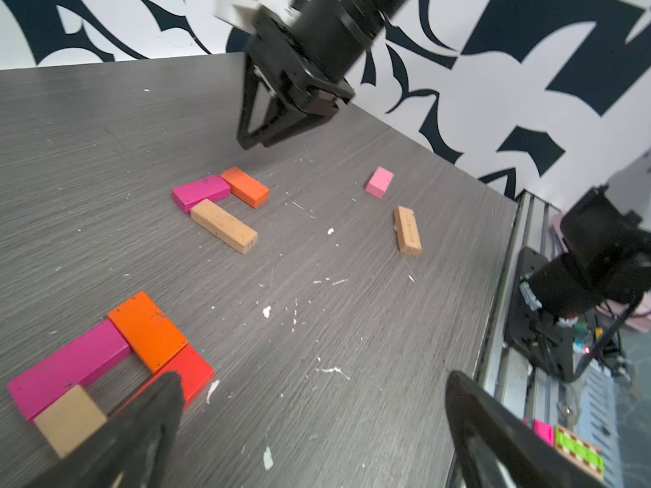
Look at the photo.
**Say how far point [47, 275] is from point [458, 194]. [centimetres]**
roughly 58.2 cm

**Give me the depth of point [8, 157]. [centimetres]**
The camera is 27.5 cm from point [8, 157].

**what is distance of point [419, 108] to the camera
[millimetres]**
Estimated at 647 mm.

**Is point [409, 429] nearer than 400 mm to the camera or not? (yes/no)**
yes

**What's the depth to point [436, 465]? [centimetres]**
I'd say 22.9 cm.

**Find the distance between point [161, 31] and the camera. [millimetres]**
Maybe 519 mm.

